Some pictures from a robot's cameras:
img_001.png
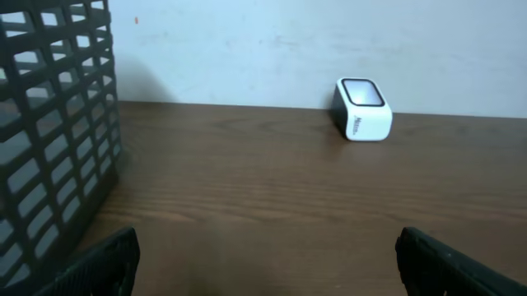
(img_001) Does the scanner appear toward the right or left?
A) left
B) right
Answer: B)
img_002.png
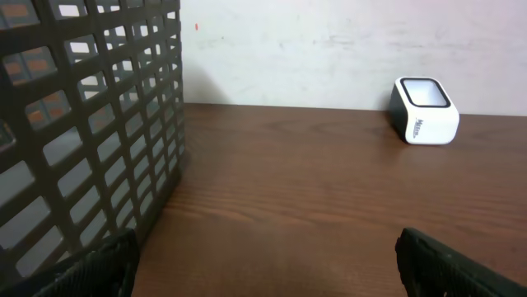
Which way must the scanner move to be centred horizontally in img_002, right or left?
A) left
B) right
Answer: A)
